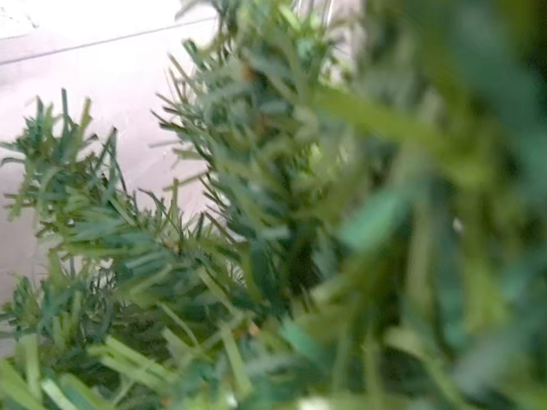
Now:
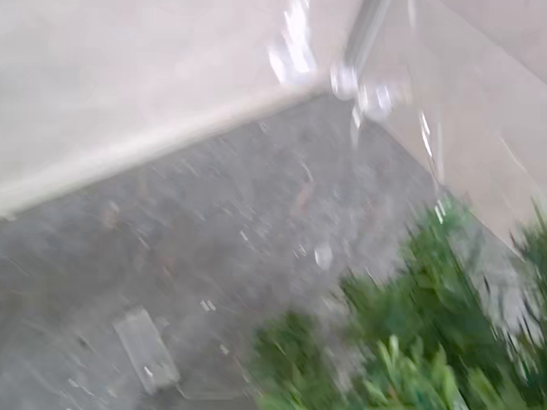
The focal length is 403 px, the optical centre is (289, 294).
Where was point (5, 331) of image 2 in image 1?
out of view
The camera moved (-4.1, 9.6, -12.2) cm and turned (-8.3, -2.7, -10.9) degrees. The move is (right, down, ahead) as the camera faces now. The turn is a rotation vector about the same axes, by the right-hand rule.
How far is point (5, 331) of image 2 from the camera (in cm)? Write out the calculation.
Same point in image 1: out of view, so can't triangulate
Depth ~ 39.2 cm
